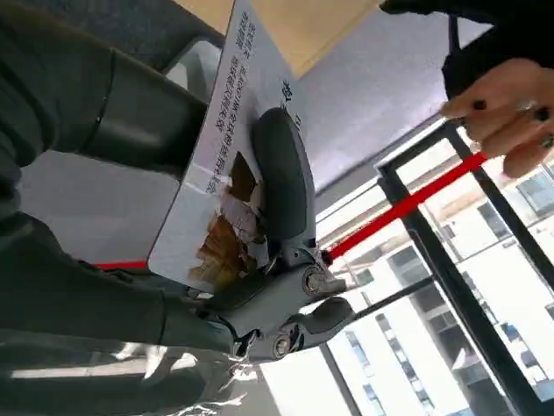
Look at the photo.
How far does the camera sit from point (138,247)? 280 centimeters
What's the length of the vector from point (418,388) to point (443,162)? 192 centimeters
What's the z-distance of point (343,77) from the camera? 204 centimeters
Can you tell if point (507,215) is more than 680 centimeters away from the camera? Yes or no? no
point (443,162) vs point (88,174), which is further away point (443,162)
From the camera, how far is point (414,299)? 319 centimeters
